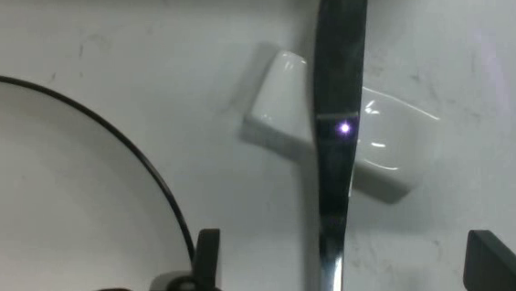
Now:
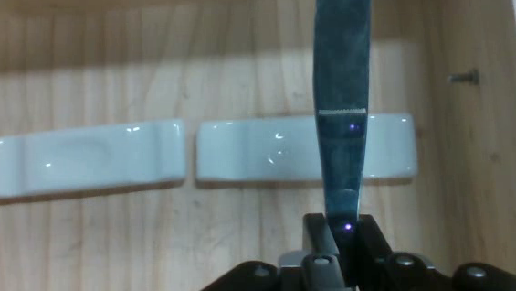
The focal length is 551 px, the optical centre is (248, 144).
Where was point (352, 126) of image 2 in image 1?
moved
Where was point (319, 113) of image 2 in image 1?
moved
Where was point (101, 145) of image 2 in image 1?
out of view
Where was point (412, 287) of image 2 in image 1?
on the gripper
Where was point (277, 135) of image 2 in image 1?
out of view
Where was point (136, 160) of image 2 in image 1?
out of view
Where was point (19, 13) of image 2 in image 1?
out of view
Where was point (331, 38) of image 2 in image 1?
moved
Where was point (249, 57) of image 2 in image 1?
out of view
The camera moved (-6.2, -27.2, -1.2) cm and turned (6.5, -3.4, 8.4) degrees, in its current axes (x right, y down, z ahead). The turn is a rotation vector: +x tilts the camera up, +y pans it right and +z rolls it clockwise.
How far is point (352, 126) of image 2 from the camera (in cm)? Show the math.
In image 1: it moved, so can't triangulate
Depth ≈ 17.7 cm
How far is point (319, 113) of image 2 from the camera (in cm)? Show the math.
In image 1: it moved, so can't triangulate
Depth ≈ 17.9 cm
